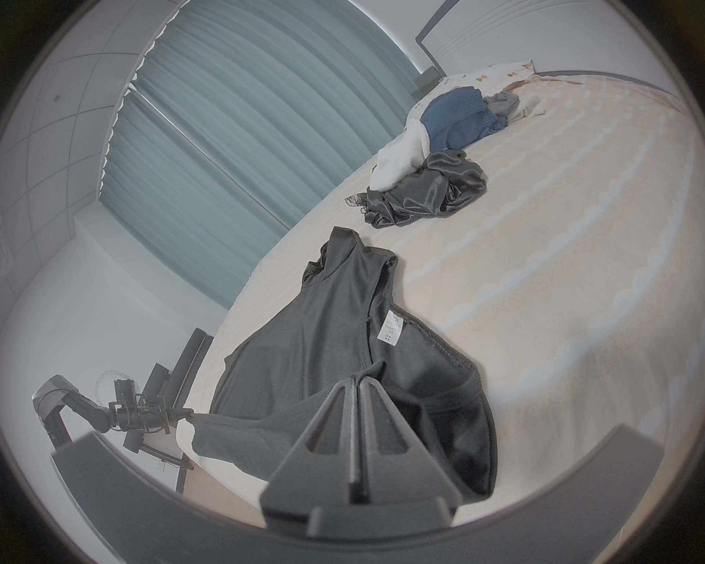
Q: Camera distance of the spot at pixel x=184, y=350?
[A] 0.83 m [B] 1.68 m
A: B
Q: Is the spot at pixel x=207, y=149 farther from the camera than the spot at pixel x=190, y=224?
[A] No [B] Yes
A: A
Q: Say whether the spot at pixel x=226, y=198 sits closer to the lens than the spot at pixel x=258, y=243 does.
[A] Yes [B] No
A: A
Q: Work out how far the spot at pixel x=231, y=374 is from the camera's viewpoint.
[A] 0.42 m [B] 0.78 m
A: A
